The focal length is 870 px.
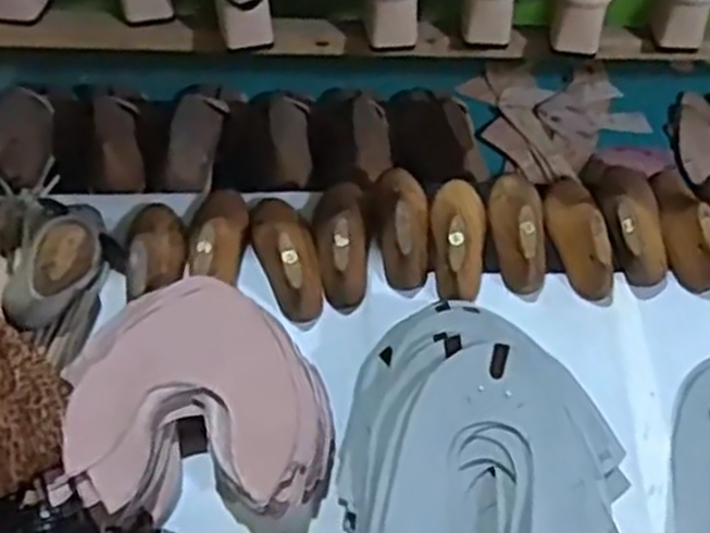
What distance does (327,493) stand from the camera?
2.211 feet

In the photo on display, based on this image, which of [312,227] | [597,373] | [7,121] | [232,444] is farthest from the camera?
[7,121]

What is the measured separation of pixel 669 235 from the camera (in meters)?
0.804

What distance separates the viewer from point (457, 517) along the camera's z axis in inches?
24.96

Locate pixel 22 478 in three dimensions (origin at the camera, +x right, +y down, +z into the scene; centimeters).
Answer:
(-23.2, 15.0, 63.4)

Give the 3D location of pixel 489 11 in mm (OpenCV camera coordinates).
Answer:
(129, -239, 819)

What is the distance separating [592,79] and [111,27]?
0.635 metres

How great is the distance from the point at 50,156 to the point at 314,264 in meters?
0.398

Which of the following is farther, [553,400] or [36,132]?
[36,132]

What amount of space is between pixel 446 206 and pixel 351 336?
0.151 m

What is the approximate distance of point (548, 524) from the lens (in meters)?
0.632

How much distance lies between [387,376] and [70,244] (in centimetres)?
28.4

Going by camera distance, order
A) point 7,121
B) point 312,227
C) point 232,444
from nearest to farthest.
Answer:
point 232,444 < point 312,227 < point 7,121

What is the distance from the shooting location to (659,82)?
118.2 cm

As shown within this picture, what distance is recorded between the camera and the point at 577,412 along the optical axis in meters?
0.670

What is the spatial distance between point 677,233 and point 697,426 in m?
0.192

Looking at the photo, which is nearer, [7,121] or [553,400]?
[553,400]

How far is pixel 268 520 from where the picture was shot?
26.16 inches

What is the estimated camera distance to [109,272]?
0.816 m

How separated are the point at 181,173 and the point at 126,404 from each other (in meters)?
0.359

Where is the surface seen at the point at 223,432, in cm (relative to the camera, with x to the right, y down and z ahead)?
(-9.7, 12.5, 66.3)

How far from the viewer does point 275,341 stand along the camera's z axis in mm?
696

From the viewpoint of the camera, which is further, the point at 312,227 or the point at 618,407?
the point at 312,227
